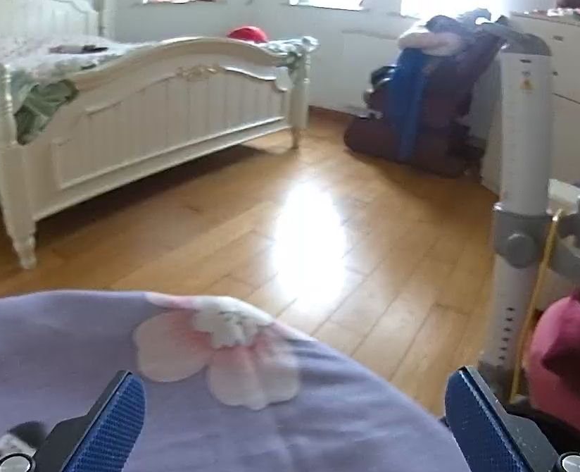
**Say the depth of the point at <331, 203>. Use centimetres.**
195.0

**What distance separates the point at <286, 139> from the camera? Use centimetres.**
278.3

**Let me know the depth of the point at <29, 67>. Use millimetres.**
1187

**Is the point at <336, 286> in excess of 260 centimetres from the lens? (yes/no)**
No

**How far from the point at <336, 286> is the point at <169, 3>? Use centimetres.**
323.0

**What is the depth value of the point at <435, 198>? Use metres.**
2.129

